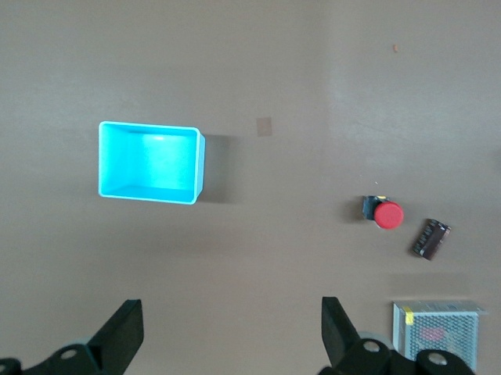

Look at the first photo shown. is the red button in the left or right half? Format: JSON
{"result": "right"}
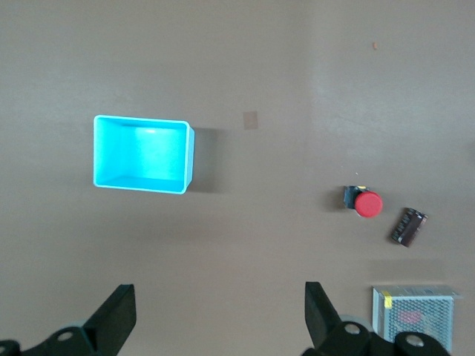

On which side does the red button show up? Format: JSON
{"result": "right"}
